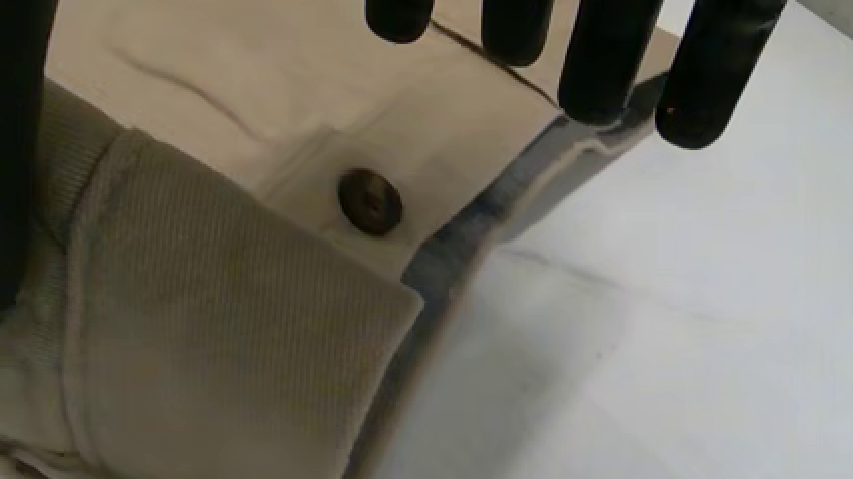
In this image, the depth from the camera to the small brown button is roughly 20.9 centimeters.
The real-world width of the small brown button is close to 2.1 centimeters.
